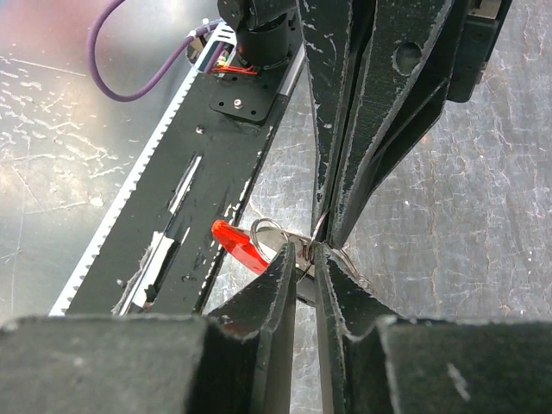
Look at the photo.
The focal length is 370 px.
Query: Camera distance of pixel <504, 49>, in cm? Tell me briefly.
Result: Somewhere near 45.7 cm.
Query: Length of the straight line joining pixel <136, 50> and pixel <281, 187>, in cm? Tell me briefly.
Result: Looks like 27.5 cm.
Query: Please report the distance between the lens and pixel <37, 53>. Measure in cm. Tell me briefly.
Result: Roughly 50.1 cm from the viewpoint.
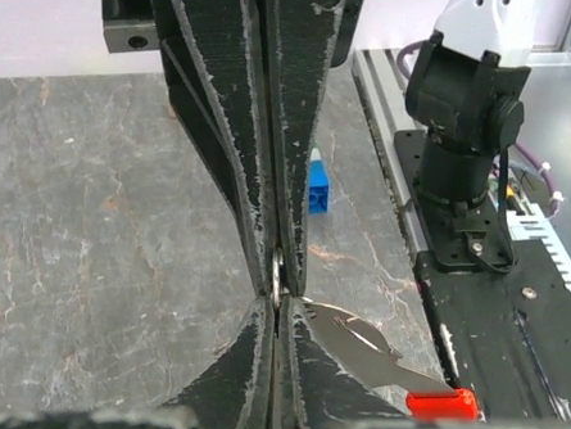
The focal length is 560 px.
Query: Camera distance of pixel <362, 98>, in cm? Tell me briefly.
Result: Somewhere near 68.2 cm.
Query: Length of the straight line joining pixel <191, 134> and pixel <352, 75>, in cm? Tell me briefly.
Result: Looks like 57.6 cm.
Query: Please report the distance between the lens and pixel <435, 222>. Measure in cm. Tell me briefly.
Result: Roughly 48.8 cm from the viewpoint.
